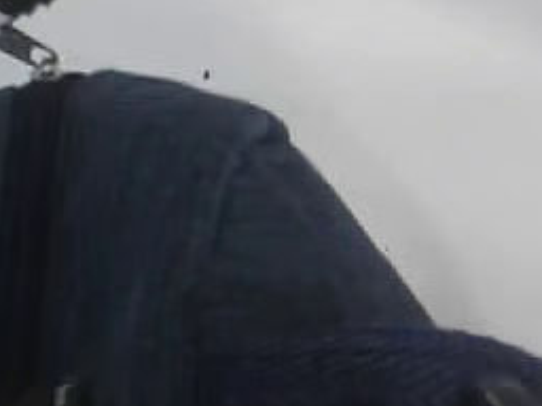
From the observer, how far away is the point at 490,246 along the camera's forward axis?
30.7 cm

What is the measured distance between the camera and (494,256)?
0.30m

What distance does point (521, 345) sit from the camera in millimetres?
291

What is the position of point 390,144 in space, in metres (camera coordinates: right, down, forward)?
(0.038, -0.019, 0.331)

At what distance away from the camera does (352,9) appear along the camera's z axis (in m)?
0.36

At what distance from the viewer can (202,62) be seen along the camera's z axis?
0.36 metres

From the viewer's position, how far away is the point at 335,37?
35.7cm

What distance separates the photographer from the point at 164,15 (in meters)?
0.38

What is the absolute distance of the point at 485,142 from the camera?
0.32m

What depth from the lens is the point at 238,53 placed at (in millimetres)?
362
